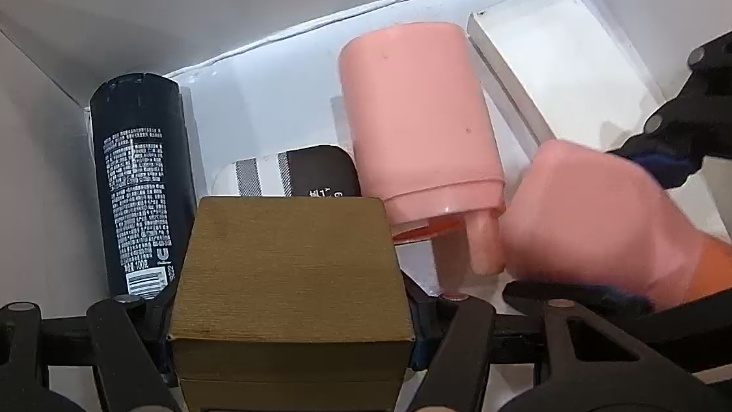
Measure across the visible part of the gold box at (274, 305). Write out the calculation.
Actual span: about 5.4 cm
Edge pixels: (172, 309), (407, 301)
Span in pixels = sqrt((407 - 172)^2 + (309 - 301)^2) = 235 px
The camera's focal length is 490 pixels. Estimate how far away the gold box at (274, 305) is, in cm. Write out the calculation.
Depth = focal length * actual span / span in pixels = 490 * 5.4 / 235 = 11.3 cm
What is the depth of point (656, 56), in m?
0.191
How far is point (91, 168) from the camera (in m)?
0.211
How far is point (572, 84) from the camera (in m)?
0.176
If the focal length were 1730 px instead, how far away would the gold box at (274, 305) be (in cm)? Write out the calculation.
Depth = focal length * actual span / span in pixels = 1730 * 5.4 / 235 = 39.8 cm
